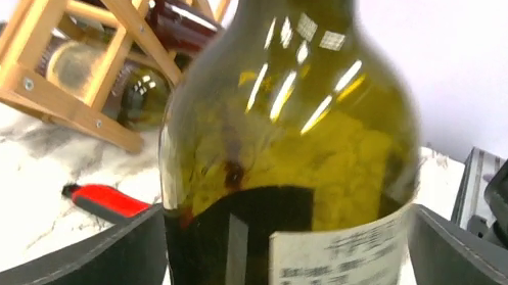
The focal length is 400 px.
side shift to align with the rack at (90, 5) (cm) = left by 23.1
end effector advance needed to reach the rack at (90, 5) (cm) = 33.3
